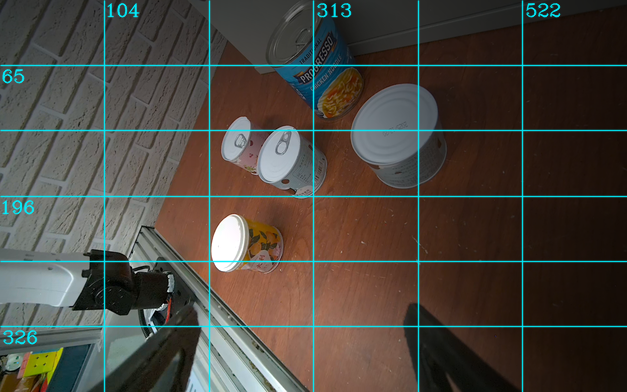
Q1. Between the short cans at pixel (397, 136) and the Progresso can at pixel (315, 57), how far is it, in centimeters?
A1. 12.4

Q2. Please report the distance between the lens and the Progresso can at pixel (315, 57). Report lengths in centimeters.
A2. 24.2

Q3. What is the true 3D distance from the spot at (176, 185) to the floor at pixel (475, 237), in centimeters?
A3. 66.4

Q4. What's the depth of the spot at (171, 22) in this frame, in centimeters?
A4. 65.6

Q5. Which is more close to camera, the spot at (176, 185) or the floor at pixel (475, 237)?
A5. floor at pixel (475, 237)

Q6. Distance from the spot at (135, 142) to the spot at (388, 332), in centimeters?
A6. 75.1

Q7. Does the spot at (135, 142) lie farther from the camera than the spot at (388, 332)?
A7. yes

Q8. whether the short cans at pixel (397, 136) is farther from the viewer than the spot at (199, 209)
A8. no

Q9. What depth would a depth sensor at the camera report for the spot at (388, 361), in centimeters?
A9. 20.0

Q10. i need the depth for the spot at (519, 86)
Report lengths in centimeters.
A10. 20.0

